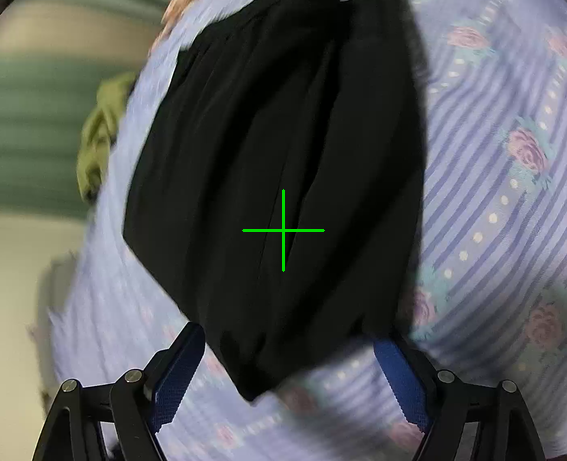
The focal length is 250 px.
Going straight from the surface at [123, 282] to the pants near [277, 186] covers 29.6 cm.
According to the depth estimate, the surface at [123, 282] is 29.1 cm from the camera.
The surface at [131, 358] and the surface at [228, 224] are 29.2 cm apart.
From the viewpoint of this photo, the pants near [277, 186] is 11.2 cm away.
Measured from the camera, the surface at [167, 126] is 20.0 cm away.
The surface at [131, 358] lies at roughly 26.8 cm from the camera.
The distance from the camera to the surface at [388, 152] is 7.7 cm.
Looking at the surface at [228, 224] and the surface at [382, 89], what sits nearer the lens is the surface at [382, 89].
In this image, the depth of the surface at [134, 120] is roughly 47.8 cm.
